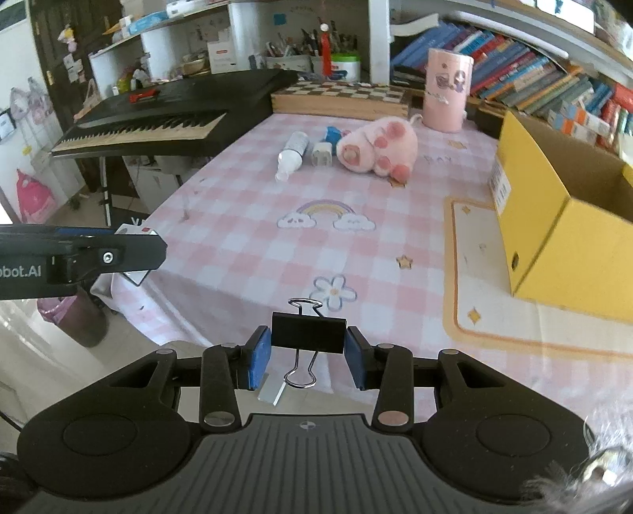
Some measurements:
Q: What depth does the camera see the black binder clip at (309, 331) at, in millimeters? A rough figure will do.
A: 135 mm
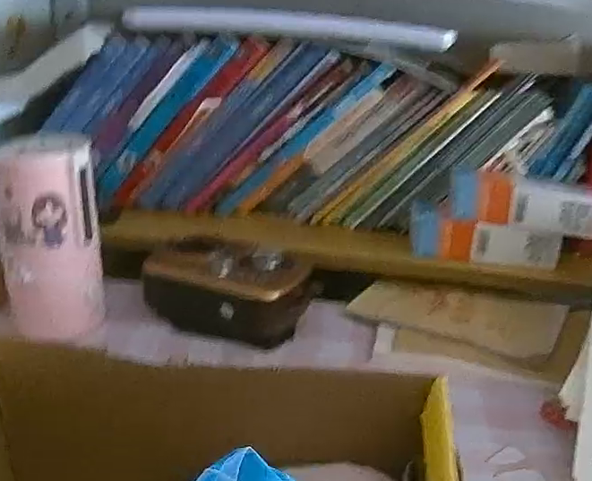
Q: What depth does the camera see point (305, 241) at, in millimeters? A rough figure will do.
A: 662 mm
